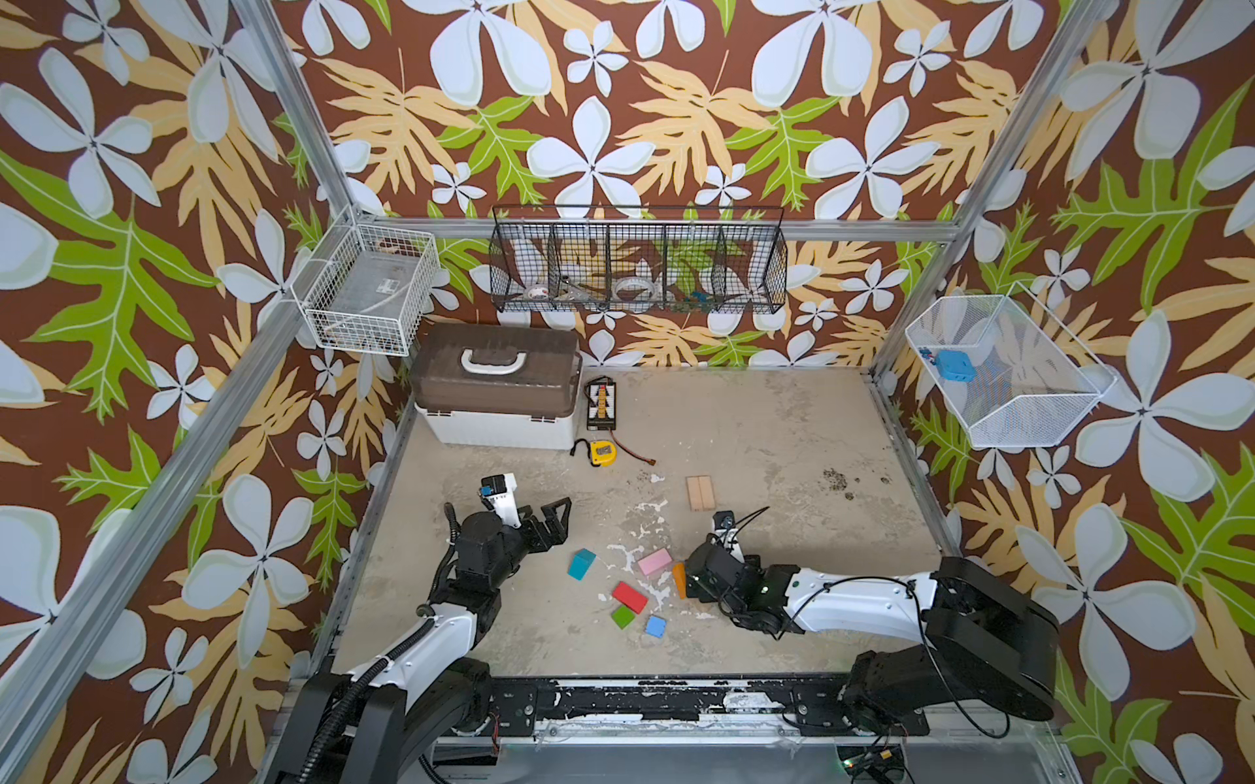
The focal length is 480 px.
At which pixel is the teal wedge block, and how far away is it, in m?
(579, 563), 0.889 m
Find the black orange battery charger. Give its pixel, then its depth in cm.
(601, 396), 115.1 cm
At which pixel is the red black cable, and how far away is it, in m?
(652, 462), 1.055 m
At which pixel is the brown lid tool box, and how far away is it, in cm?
(473, 384), 91.6 cm
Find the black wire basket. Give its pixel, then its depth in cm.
(610, 259), 98.6 cm
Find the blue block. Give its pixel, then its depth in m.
(657, 626), 0.831 m
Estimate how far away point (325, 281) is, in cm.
81.8
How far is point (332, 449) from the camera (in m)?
0.896
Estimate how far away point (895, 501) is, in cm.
99.3
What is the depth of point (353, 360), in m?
0.968
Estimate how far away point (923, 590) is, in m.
0.483
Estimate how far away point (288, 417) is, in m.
0.777
